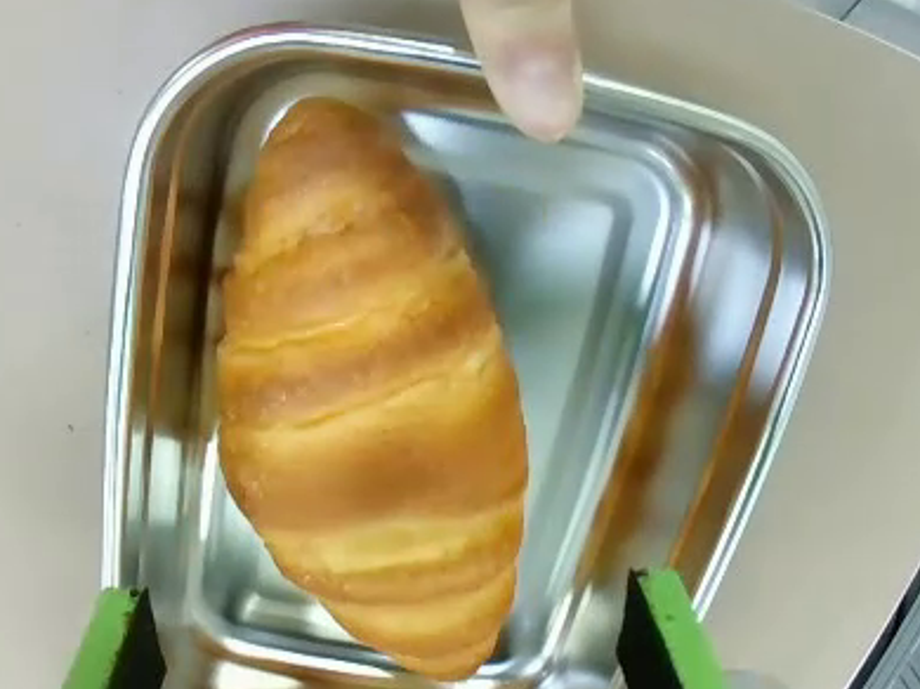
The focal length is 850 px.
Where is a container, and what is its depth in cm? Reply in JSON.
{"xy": [652, 248], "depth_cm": 19.4}
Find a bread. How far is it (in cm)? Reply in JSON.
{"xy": [373, 442], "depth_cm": 16.8}
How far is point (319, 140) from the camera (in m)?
0.164
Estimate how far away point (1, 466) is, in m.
0.228
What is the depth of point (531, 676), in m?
0.237
